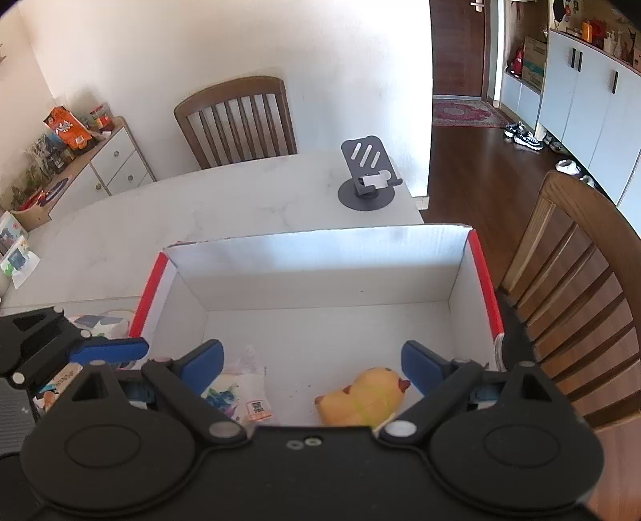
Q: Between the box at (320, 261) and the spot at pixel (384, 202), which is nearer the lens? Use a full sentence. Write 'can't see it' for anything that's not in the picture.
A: Of the spot at pixel (384, 202) and the box at (320, 261), nearest the camera position is the box at (320, 261).
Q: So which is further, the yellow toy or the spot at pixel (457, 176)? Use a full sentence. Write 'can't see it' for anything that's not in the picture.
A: Comparing how far the yellow toy and the spot at pixel (457, 176) are from the camera, the farther is the spot at pixel (457, 176).
